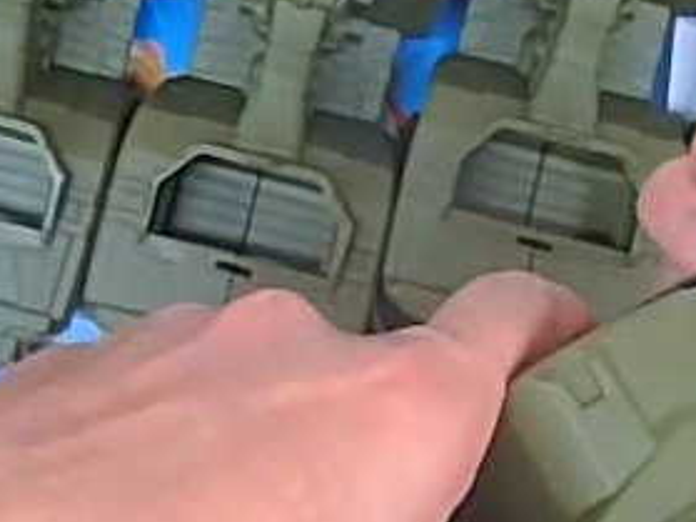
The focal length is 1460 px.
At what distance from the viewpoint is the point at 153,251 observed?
1.324 ft

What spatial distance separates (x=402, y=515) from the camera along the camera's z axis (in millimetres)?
187

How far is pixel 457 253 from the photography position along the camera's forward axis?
1.326ft

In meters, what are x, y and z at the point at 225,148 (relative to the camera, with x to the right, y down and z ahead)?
(-0.034, -0.031, 0.401)

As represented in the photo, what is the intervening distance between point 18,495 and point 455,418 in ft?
0.20

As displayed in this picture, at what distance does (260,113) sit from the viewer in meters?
0.41

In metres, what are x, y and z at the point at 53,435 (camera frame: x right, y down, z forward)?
(-0.035, 0.021, 0.173)

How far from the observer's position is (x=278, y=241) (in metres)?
0.42

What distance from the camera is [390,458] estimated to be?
0.613 feet

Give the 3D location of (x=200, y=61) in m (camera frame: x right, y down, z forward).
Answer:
(-0.045, -0.061, 0.442)

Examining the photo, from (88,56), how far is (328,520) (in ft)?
0.95

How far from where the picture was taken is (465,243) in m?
0.40

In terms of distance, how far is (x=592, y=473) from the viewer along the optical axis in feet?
0.68

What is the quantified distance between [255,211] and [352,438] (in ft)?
0.81

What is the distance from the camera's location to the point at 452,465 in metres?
0.20
